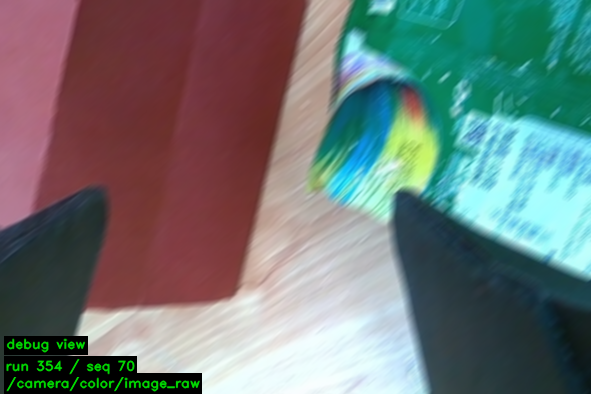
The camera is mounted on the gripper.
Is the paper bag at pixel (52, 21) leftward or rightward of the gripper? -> left
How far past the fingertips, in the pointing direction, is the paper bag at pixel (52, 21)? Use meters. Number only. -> 0.067
